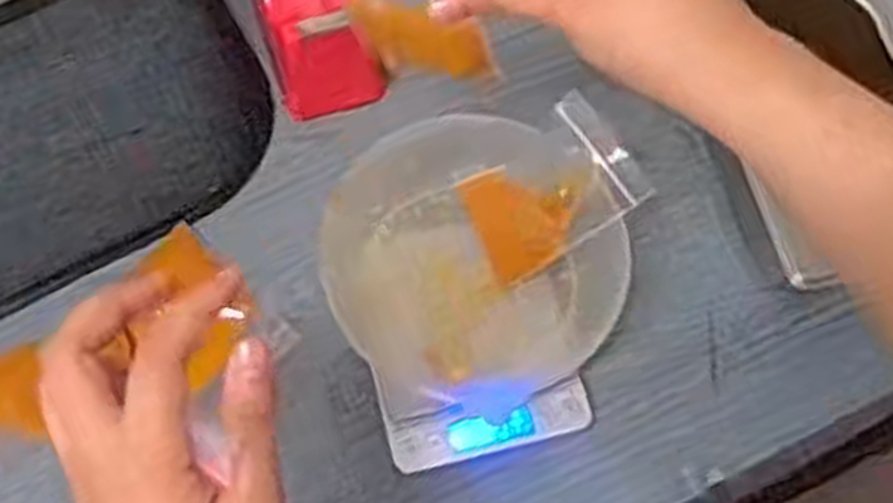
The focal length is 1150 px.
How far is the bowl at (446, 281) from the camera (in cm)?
60.3
